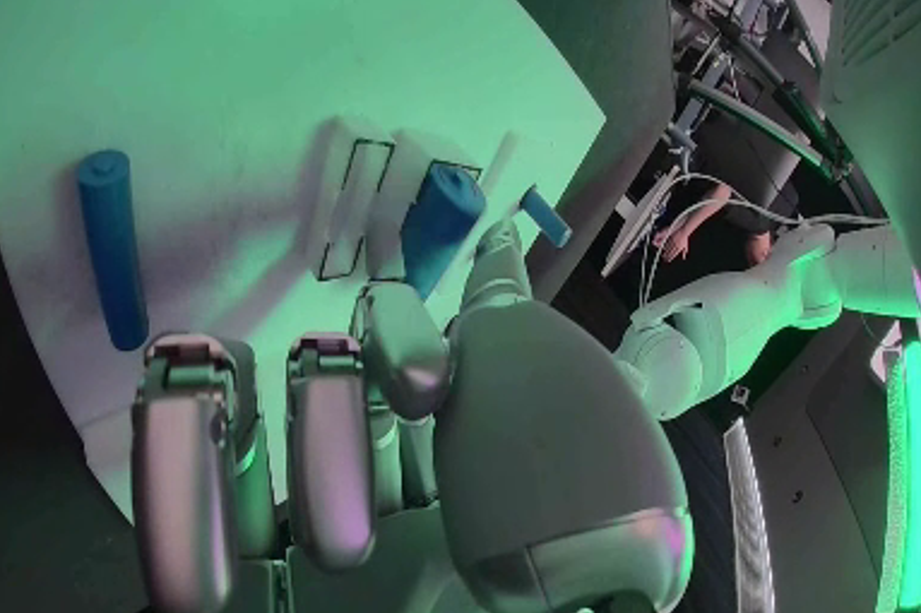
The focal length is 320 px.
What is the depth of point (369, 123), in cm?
11.4
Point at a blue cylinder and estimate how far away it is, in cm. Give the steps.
Position in the image: (438, 222)
Edge pixels: (410, 211), (460, 241)
Apparent span = √((460 - 410)² + (241 - 211)²) = 58 px
Actual span ≈ 2.4 cm
Distance = focal length × actual span / apparent span = 320 × 2.4 / 58 = 13.2 cm
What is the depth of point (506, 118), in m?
0.175
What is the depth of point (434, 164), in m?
0.130
